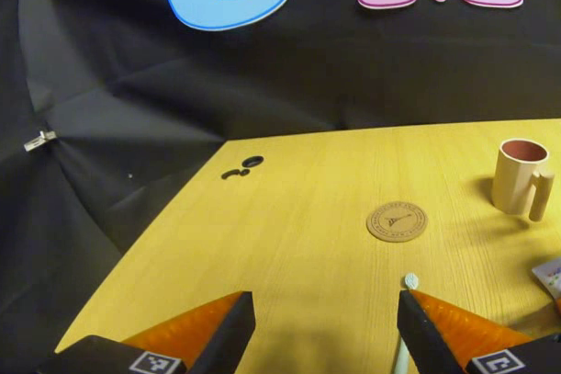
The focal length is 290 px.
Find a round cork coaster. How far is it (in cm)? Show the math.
Location: (397, 221)
Edges: (366, 221), (426, 221)
Size in the image = 426 - 366 = 60 px
Actual size ≈ 8.8 cm
Distance = focal length × actual size / size in the image = 290 × 8.8 / 60 = 42.5 cm
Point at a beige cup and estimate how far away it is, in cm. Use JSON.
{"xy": [523, 175], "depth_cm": 33.4}
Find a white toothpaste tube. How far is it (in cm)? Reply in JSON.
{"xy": [556, 277], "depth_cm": 24.7}
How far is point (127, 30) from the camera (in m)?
0.513
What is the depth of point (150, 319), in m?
0.293
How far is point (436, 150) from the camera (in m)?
0.576
